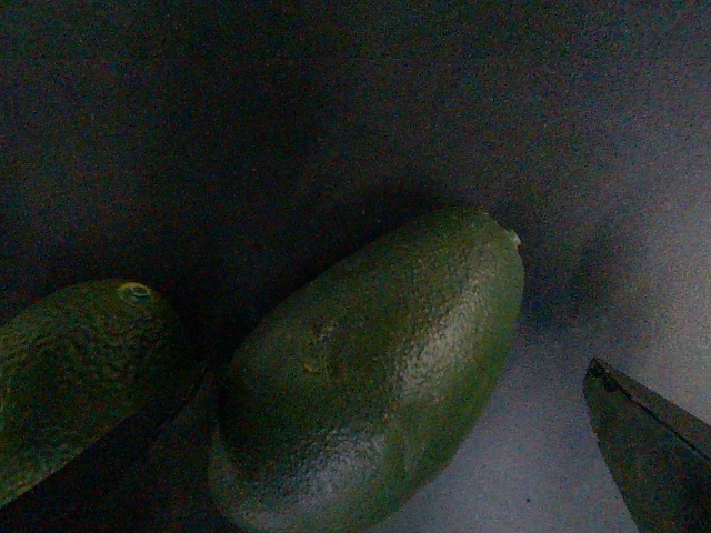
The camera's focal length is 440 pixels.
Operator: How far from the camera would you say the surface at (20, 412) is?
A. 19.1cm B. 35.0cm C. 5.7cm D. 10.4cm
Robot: D
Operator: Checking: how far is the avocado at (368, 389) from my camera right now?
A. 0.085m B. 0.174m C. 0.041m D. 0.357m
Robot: A
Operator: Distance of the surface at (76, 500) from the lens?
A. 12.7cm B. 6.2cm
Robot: B
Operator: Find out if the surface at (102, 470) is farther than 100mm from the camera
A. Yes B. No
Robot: B
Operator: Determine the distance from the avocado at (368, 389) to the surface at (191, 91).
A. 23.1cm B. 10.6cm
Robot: B
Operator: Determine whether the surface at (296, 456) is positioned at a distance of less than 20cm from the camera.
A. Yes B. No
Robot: A
